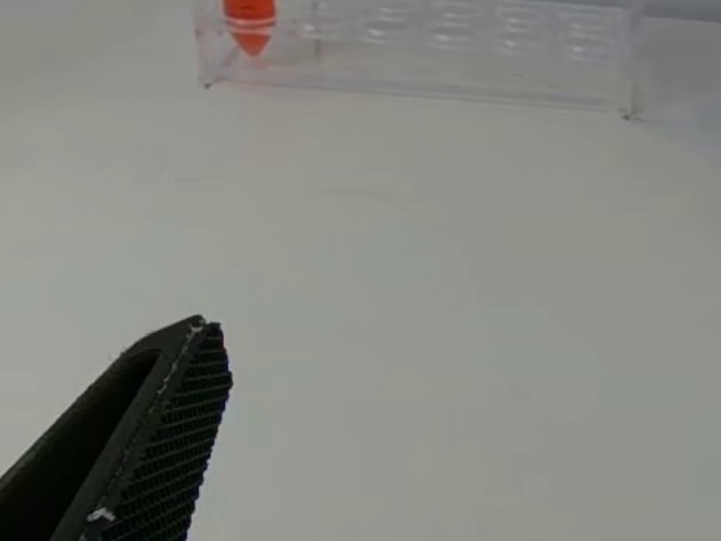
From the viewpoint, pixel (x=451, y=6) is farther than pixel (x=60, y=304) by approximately 25.4 centimetres.
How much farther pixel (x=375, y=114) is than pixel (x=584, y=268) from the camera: 12.6 centimetres.
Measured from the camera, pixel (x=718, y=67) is 58.0 centimetres away.
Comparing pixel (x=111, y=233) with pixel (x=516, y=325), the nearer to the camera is pixel (x=516, y=325).
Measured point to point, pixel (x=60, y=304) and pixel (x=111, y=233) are 5.2 centimetres apart.
